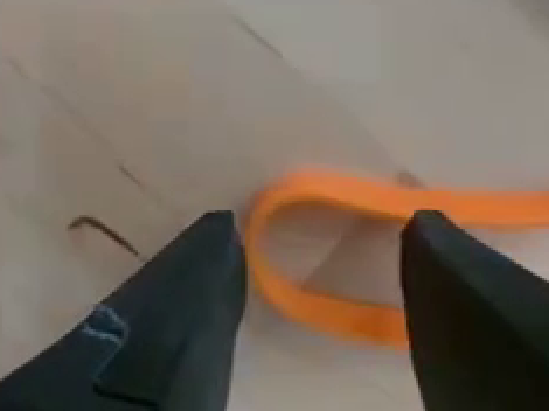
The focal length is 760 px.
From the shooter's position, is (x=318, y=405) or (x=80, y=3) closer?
(x=80, y=3)

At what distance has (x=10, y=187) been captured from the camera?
11.0 cm

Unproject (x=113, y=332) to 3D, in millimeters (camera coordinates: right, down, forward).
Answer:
(-15, 11, 70)

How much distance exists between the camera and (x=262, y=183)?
115mm

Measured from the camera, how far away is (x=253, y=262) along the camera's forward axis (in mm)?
117

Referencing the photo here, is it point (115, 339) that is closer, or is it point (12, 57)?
point (115, 339)

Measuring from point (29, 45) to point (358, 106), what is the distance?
4.9 centimetres

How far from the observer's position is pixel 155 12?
107 mm

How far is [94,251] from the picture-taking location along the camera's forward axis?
0.114m

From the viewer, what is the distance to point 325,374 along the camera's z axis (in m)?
0.124

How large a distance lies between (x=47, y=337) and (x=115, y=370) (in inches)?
2.20

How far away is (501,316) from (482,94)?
0.167 ft

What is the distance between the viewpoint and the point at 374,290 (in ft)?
0.398

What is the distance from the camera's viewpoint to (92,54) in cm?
10.7

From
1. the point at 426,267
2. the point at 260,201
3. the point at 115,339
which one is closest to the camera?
the point at 115,339

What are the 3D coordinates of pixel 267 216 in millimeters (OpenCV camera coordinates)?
(-1, 1, 116)

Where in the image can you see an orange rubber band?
[545,206]
